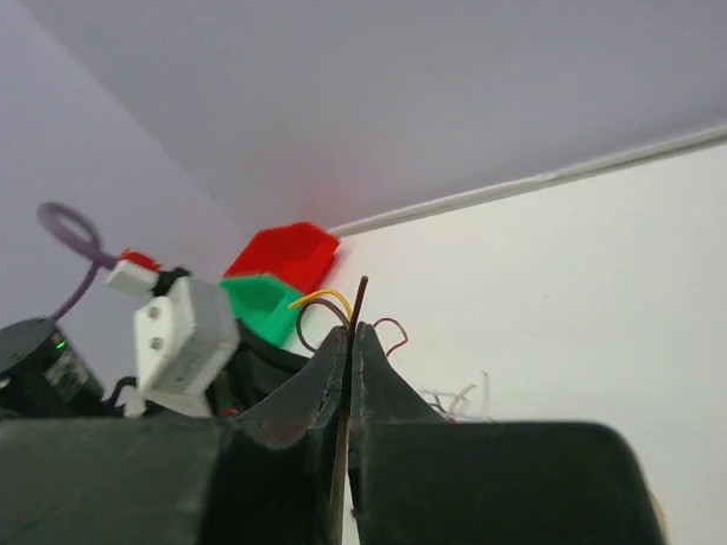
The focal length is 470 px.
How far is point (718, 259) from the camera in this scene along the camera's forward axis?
40.8cm

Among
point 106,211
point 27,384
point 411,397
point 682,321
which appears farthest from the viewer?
point 106,211

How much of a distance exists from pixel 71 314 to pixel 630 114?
32.91 inches

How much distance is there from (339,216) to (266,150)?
17.5 centimetres

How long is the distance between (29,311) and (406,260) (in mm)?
560

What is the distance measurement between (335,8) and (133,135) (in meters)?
0.468

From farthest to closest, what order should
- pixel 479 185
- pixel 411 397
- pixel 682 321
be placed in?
1. pixel 479 185
2. pixel 682 321
3. pixel 411 397

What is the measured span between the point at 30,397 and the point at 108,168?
68.3 centimetres

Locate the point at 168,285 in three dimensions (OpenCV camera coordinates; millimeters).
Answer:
(-92, 6, 221)

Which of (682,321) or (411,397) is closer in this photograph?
(411,397)

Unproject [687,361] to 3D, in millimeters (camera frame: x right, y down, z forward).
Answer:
(256, 71, 363)

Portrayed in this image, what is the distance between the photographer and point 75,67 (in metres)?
0.781

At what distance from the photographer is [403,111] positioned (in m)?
0.658

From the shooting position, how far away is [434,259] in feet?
2.123

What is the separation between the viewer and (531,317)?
1.583 feet

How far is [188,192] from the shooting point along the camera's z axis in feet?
3.000

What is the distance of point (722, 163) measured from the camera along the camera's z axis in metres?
0.481

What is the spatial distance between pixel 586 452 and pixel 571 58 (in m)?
0.603

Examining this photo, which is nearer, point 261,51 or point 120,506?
point 120,506

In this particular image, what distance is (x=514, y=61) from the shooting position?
1.817ft

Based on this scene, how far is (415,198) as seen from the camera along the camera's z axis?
0.779 metres

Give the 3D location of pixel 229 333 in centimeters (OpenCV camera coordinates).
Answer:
(-6.2, 2.8, 21.8)

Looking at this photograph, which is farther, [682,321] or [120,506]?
[682,321]
